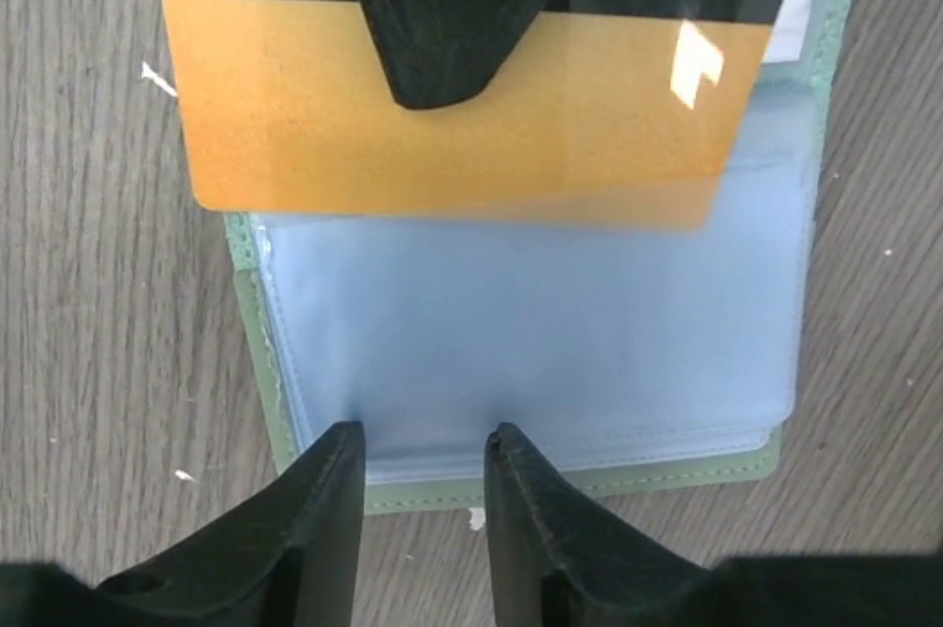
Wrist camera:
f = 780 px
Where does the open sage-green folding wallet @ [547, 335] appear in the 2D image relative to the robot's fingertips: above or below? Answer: above
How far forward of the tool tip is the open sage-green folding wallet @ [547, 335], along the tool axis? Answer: 1.0 cm
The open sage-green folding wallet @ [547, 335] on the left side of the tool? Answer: no
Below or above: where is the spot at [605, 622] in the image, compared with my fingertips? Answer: below
